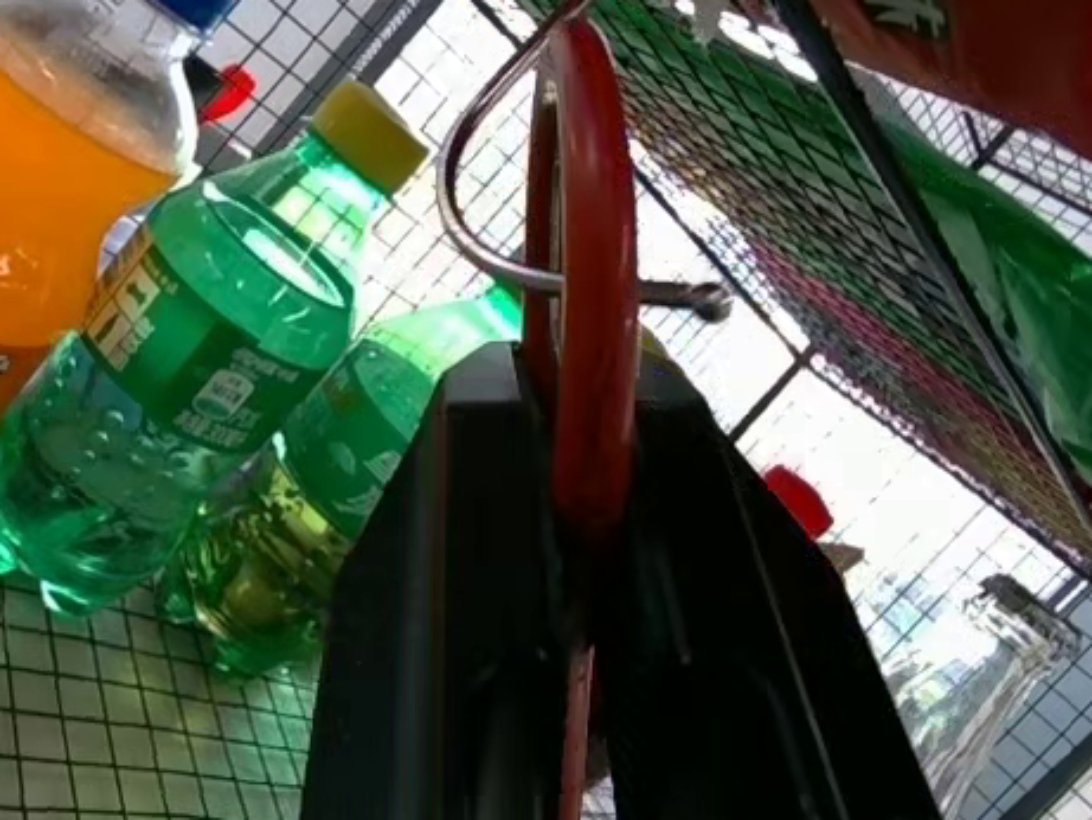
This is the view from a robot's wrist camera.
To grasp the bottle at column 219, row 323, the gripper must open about 0.056 metres.
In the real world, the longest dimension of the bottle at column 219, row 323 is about 0.151 metres.
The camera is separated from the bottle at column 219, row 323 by 0.225 metres.
